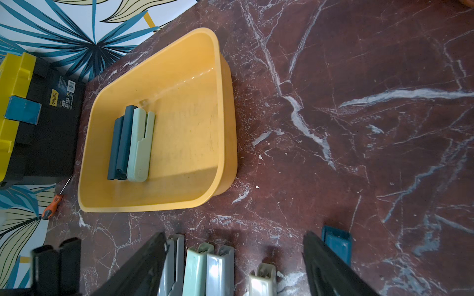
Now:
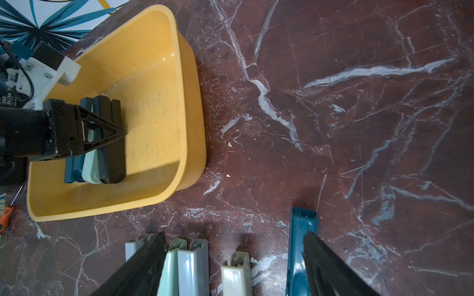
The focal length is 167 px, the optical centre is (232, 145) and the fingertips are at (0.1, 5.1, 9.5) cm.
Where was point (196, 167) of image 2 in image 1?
[229, 175]
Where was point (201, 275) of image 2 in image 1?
[227, 281]
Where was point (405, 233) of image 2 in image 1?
[453, 268]
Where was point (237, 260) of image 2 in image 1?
[263, 272]
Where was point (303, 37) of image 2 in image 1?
[340, 57]
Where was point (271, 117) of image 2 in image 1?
[304, 133]
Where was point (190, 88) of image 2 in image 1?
[228, 101]
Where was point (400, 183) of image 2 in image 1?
[447, 213]
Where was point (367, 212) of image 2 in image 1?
[408, 241]
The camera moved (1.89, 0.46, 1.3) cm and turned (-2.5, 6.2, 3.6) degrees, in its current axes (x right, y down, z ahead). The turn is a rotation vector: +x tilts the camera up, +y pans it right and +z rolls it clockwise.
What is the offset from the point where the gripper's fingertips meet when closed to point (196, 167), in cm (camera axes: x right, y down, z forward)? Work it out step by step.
Same point in image 1: (229, 175)
Lens distortion: small
Without the rotation = (229, 175) rotated by (2.5, -6.2, -3.6) degrees = (213, 168)
Disparity in x = 213 - 196 = 17 px
Pixels from centre = 213 - 232 = -19 px
Depth = (focal length * move right - pixels from centre * move ahead) / disparity = (167 * 1.89 - (-19) * 1.3) / 17 = (315.63 - (-24.7)) / 17 = 340.33 / 17 = 20.0 cm
Right of the camera: about -4.4 cm
Down from the camera: about 2.4 cm
Offset = (right, down, depth) - fingertips = (-4.4, 2.4, 20.0) - (0.1, 5.1, 9.5) = (-4.5, -2.7, 10.5) cm
Between the fingers? no
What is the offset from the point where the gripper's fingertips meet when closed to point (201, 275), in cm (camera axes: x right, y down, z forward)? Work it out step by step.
Same point in image 1: (227, 281)
Lens distortion: small
Without the rotation = (227, 281) rotated by (2.5, -6.2, -3.6) degrees = (217, 271)
Disparity in x = 217 - 201 = 16 px
Pixels from centre = 217 - 232 = -15 px
Depth = (focal length * move right - pixels from centre * move ahead) / disparity = (167 * 1.89 - (-15) * 1.3) / 16 = (315.63 - (-19.5)) / 16 = 335.13 / 16 = 20.9 cm
Right of the camera: about -4.0 cm
Down from the camera: about 15.2 cm
Offset = (right, down, depth) - fingertips = (-4.0, 15.2, 20.9) - (0.1, 5.1, 9.5) = (-4.1, 10.1, 11.4) cm
Between the fingers? no
